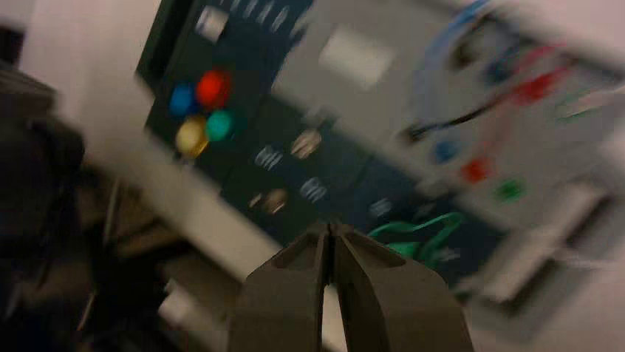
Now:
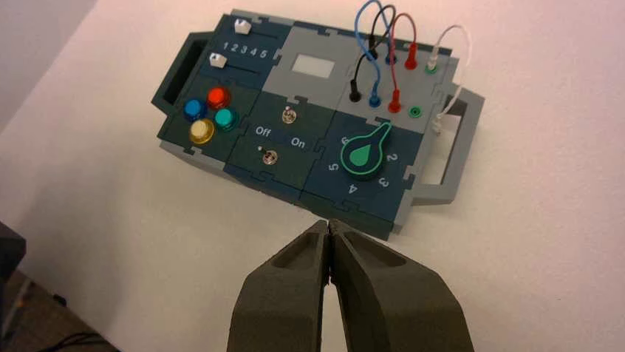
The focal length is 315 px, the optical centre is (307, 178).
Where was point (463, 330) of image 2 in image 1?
on the gripper
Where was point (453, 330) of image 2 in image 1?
on the gripper
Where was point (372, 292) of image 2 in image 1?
on the gripper
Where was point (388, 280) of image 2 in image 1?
on the gripper
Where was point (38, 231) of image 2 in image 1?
[95, 128]
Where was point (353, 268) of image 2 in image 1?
on the gripper
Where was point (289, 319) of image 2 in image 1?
on the gripper
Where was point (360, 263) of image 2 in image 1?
on the gripper
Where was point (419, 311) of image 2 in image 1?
on the gripper
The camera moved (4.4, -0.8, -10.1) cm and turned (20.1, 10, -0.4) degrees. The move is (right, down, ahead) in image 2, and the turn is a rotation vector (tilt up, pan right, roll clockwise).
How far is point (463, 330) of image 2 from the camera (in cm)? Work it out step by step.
Match in image 1: it moves with the camera, so can't triangulate
Depth ≈ 6.9 cm
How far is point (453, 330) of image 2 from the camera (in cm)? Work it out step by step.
Match in image 1: it moves with the camera, so can't triangulate
Depth ≈ 6.9 cm
